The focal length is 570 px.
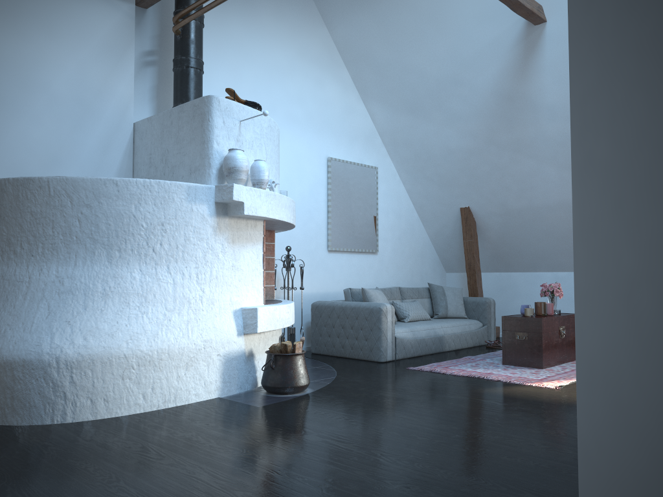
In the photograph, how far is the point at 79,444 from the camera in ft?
10.1

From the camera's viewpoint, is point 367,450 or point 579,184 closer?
point 579,184

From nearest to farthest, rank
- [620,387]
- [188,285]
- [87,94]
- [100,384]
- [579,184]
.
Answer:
[620,387] → [579,184] → [100,384] → [188,285] → [87,94]

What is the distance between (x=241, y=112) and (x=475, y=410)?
2.89 metres

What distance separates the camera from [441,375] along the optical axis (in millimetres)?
5208

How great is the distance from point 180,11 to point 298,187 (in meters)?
2.44

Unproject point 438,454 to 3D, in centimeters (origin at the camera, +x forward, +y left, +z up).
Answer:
(288, -53, -103)

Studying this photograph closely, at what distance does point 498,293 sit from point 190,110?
560cm

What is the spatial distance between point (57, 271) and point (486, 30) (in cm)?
496

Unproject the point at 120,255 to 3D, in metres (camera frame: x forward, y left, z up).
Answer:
(4.00, 1.47, -0.05)

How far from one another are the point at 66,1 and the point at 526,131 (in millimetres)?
4985

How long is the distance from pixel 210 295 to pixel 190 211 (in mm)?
640

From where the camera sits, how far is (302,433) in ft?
10.7

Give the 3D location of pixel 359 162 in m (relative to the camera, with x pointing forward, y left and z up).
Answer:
(7.75, -0.38, 1.17)

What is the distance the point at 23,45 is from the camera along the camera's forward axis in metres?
4.59

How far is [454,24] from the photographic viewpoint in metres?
6.42

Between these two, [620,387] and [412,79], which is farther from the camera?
[412,79]

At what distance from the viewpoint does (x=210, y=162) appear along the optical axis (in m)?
4.43

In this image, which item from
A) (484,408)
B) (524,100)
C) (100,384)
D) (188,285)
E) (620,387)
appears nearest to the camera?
(620,387)

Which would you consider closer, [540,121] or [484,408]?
[484,408]

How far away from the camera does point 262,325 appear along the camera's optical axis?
455 centimetres

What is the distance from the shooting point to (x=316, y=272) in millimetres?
7096

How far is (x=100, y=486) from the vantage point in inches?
96.2
